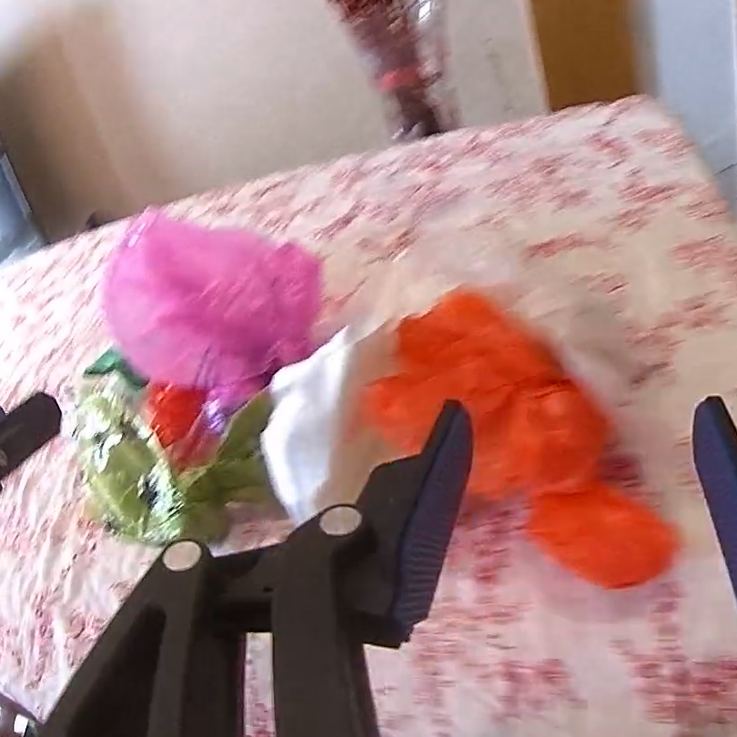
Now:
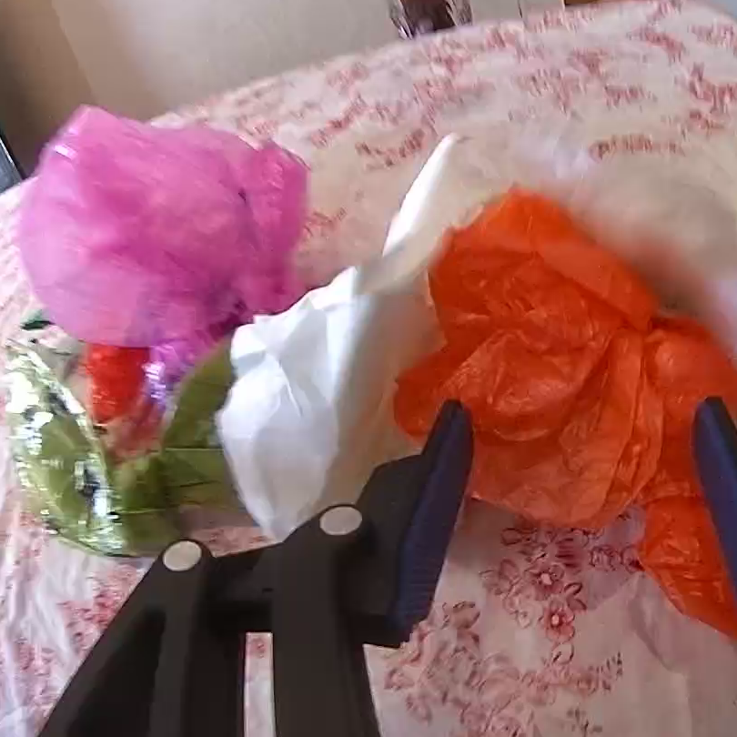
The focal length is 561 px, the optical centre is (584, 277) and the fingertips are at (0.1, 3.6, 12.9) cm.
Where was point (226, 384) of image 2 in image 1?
[267, 413]
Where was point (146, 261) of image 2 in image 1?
[205, 327]
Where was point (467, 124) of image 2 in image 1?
[444, 225]
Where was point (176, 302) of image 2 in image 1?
[229, 358]
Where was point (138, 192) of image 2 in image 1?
[197, 278]
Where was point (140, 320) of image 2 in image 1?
[203, 370]
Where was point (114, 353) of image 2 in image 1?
[176, 394]
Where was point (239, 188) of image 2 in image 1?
[272, 279]
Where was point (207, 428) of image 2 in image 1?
[254, 444]
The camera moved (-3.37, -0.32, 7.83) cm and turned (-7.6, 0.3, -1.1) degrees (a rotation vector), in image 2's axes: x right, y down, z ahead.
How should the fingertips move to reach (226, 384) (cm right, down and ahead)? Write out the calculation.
In image 1: (267, 413)
Lens distortion: too large to triangulate
Estimated depth ≈ 14.2 cm
Right of the camera ≈ -10.8 cm
Down from the camera ≈ 3.2 cm
From the fingertips = (right, down, depth) − fingertips = (-10.8, 3.2, 14.2) − (0.1, 3.6, 12.9) = (-10.9, -0.4, 1.3) cm
Between the fingers? no
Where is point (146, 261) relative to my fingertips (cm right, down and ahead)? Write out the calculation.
In image 1: (205, 327)
Lens distortion: too large to triangulate
Estimated depth ≈ 16.0 cm
Right of the camera ≈ -16.2 cm
Down from the camera ≈ -0.6 cm
From the fingertips = (right, down, depth) − fingertips = (-16.2, -0.6, 16.0) − (0.1, 3.6, 12.9) = (-16.3, -4.2, 3.1) cm
Between the fingers? no
